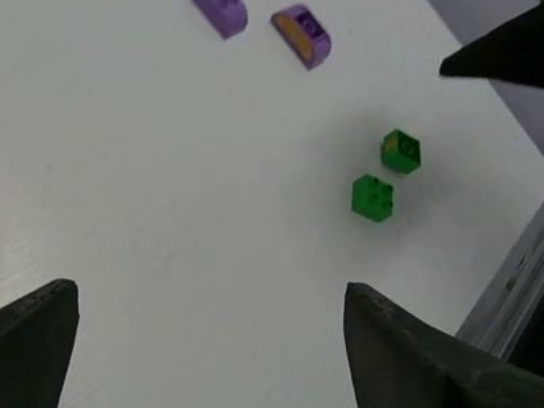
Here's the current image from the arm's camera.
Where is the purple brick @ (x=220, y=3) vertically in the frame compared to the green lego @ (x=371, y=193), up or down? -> up
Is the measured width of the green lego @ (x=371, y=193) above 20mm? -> yes
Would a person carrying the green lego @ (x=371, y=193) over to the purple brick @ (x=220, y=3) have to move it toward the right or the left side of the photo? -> left
